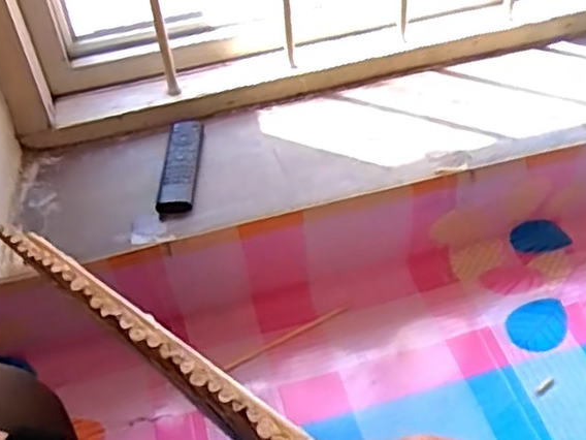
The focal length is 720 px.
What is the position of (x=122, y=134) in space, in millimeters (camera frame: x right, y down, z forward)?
(-231, -115, 979)

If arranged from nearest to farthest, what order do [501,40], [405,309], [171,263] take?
[171,263] → [405,309] → [501,40]

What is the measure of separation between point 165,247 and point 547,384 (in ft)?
1.529

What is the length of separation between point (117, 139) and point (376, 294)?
405 mm

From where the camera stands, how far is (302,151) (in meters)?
0.926

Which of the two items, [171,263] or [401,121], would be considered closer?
[171,263]

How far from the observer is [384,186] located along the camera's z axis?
0.867 m

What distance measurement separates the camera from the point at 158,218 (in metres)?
0.851

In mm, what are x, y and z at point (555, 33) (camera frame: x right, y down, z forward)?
(381, -270, 1038)

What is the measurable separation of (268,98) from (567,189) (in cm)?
42.0

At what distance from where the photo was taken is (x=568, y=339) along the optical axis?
2.810ft

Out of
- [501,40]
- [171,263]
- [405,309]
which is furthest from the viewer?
[501,40]

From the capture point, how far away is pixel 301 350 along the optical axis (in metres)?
0.902

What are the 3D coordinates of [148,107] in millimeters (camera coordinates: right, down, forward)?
(-197, -152, 983)

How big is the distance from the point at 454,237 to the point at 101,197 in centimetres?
46.1

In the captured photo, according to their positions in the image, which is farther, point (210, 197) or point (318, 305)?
point (318, 305)

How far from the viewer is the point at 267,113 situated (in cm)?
99.8

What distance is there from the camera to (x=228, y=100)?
39.31 inches

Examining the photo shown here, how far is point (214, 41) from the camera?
1.024 metres

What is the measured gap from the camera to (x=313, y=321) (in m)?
0.924

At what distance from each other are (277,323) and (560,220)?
40.9 cm

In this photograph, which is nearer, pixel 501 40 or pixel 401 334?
pixel 401 334

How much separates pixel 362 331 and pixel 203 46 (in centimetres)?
45.6
